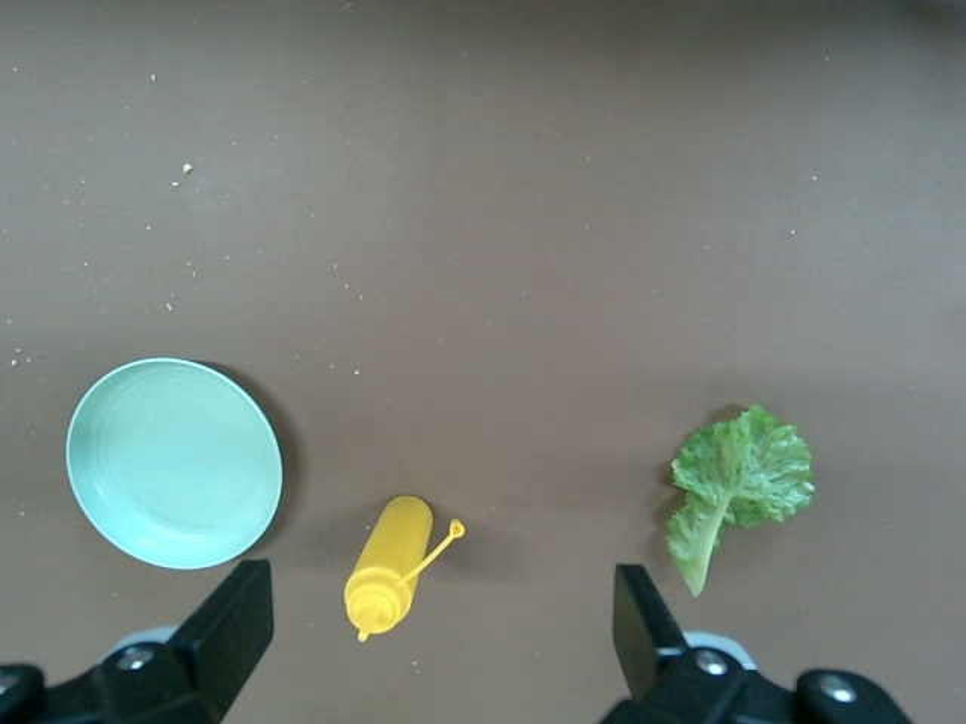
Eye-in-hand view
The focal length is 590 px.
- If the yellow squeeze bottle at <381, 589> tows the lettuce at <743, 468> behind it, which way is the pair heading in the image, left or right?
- Left.
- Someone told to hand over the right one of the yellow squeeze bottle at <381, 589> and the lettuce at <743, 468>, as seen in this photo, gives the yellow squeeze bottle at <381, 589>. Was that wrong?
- Yes.
